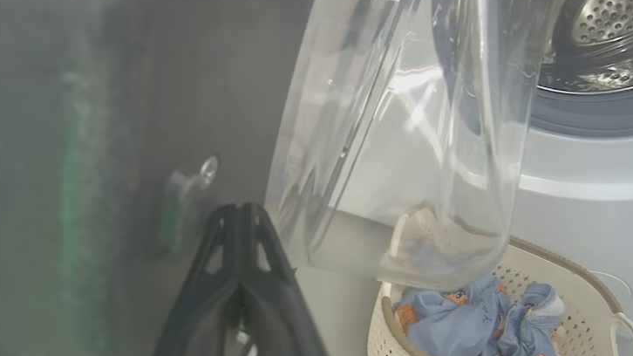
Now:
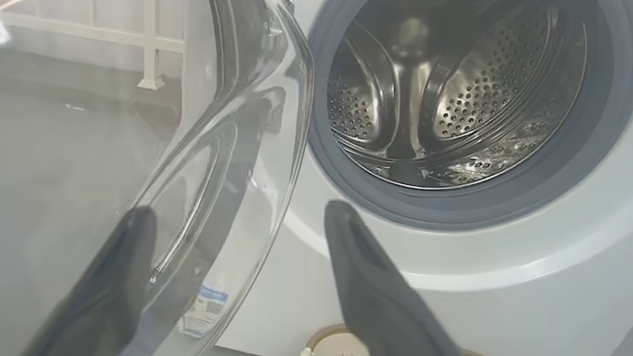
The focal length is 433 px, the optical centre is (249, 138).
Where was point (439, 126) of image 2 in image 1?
[579, 29]
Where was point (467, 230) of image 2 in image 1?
[595, 138]
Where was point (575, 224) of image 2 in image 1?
out of view
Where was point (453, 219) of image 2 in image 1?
[583, 125]
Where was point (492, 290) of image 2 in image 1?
[606, 200]
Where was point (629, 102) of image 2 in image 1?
out of view
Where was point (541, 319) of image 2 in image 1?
out of view
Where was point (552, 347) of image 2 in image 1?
out of view
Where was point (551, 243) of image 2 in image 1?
out of view
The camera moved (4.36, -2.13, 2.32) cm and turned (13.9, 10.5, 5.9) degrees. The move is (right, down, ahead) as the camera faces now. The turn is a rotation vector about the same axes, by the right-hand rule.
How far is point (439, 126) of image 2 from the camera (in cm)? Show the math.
Same point in image 1: (579, 29)
Lens distortion: too large to triangulate
Estimated depth ≈ 75.7 cm
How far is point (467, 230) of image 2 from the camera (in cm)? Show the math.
Same point in image 1: (595, 138)
Lens distortion: too large to triangulate
Estimated depth ≈ 49.9 cm
